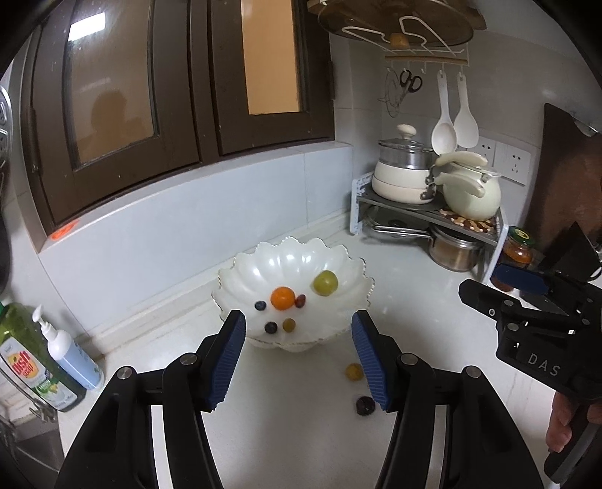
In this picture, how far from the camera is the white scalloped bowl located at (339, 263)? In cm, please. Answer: 47.7 centimeters.
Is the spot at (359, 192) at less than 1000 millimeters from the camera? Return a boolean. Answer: True
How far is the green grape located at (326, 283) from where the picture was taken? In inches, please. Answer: 16.9 inches.
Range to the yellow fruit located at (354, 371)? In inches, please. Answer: 11.7 inches.
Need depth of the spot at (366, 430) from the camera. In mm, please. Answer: 234 millimeters.
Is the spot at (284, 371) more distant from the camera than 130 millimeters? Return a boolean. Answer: True
